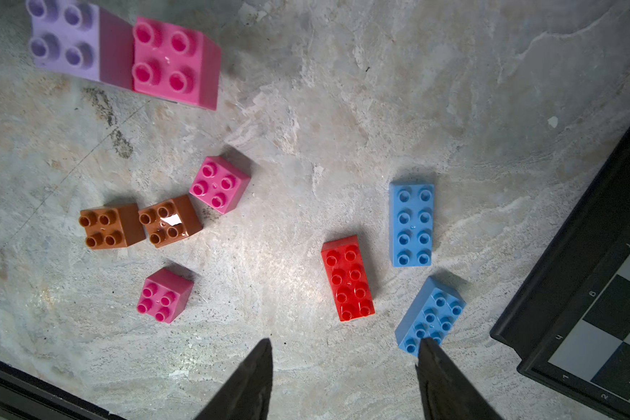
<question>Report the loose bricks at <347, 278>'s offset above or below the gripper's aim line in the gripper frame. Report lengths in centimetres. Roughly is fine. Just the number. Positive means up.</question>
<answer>-5</answer>
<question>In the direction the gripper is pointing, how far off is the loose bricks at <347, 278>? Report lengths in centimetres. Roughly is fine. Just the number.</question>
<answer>10</answer>
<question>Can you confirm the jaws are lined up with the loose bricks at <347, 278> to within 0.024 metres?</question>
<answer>no</answer>
